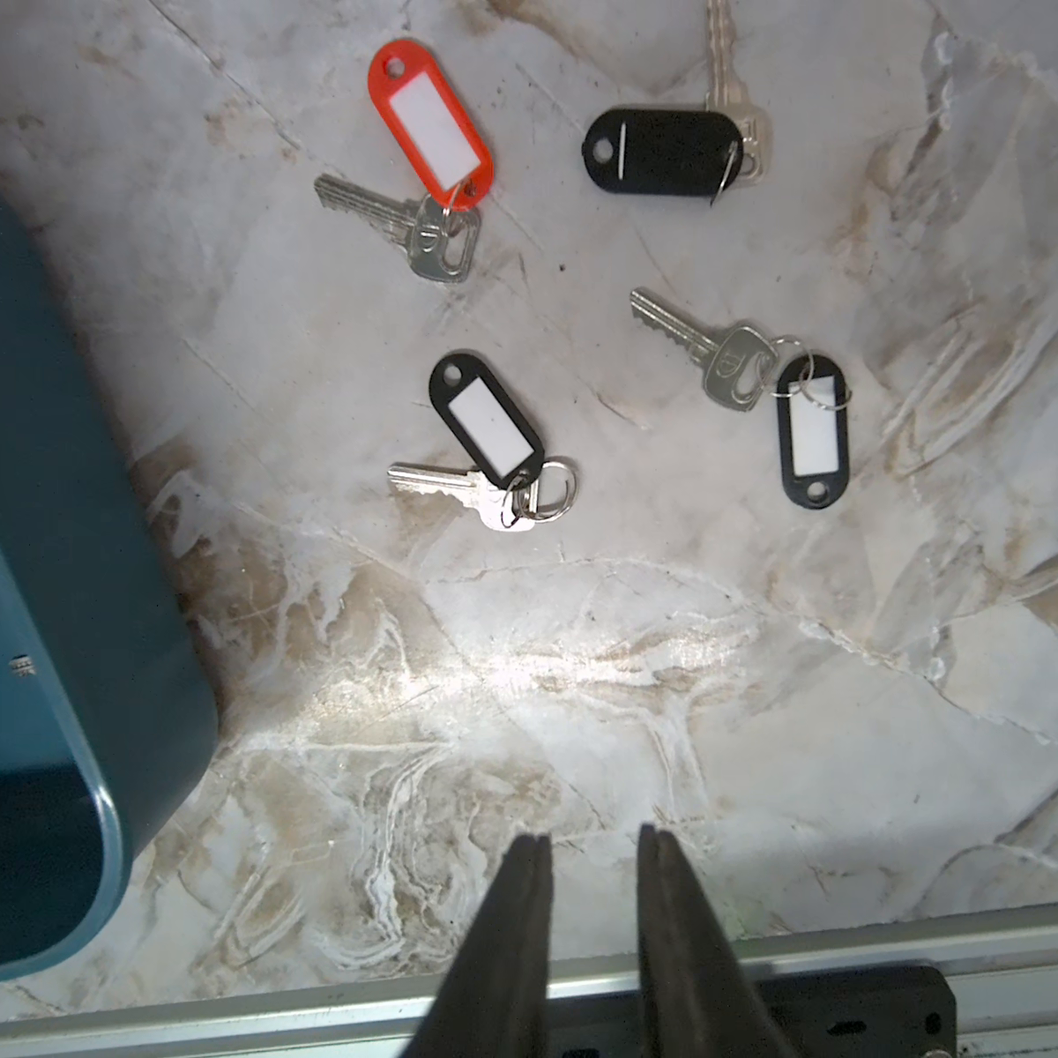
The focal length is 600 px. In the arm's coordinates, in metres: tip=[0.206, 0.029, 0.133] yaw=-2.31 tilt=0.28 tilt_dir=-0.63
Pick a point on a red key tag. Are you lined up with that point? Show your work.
Red key tag: pixel (411, 93)
Where the gripper would land: (611, 607)
Gap right in the image ≈ -0.062 m
Gap up in the image ≈ 0.154 m
Image right, in the arm's axes = (cos(yaw), sin(yaw)) = (cos(-2.31), sin(-2.31)) = (-0.674, -0.739)
Image up, in the arm's axes = (-sin(yaw), cos(yaw)) = (0.739, -0.674)
Move = gap right * image right + gap up * image up = -0.062 * (-0.674, -0.739) + 0.154 * (0.739, -0.674) = (0.156, -0.058) m
New position = tip + move = (0.206, 0.029) + (0.156, -0.058) = (0.362, -0.029) m
Distance to move = sqrt(0.156^2 + (-0.058)^2) = 0.166 m
Lined up (within 0.02 m)? 0.166 >= 0.02, so no
